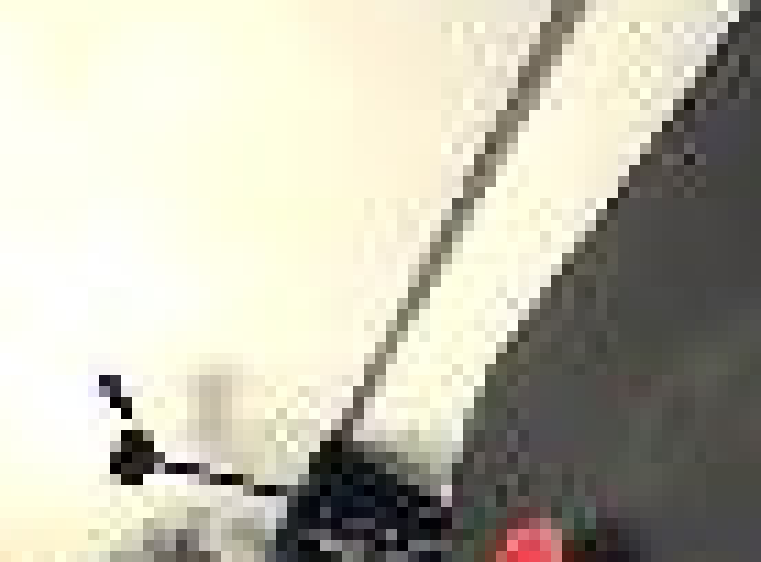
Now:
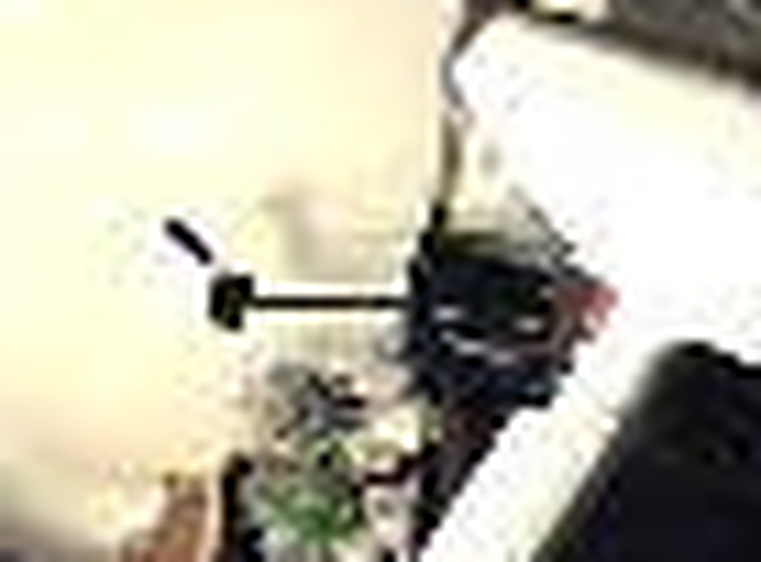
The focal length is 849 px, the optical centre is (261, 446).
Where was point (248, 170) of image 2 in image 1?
[185, 345]
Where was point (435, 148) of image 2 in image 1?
[359, 363]
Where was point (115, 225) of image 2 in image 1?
[30, 362]
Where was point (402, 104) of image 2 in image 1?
[349, 314]
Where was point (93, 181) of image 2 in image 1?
[12, 321]
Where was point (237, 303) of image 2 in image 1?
[140, 462]
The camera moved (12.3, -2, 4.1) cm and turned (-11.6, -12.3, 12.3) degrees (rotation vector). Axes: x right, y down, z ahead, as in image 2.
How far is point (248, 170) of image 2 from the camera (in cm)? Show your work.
In image 1: (185, 345)
Lens distortion: small
Corrected for the turn = (185, 345) rotated by (11.6, 12.3, -12.3) degrees = (328, 164)
Disparity in x = 328 - 248 = 80 px
Pixels from centre = 328 - 261 = 67 px
Depth = (focal length * move right - pixels from centre * move ahead) / disparity = (849 * 12.3 - 67 * 4.1) / 80 = (10442.7 - 274.7) / 80 = 10168 / 80 = 127.1 cm
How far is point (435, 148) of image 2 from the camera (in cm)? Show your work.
In image 1: (359, 363)
Lens distortion: too large to triangulate
Estimated depth: about 114.0 cm
